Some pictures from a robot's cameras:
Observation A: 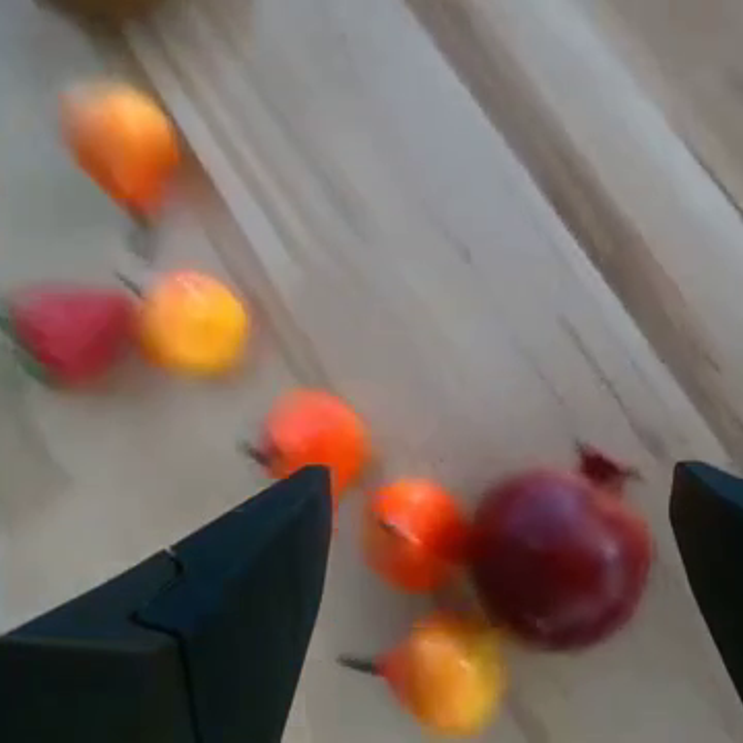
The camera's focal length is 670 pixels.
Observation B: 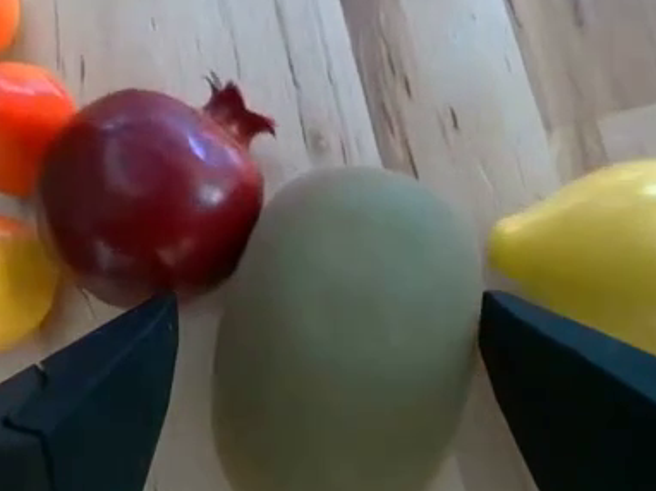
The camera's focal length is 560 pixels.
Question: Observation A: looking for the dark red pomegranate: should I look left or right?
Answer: right

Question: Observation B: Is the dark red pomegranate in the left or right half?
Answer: left

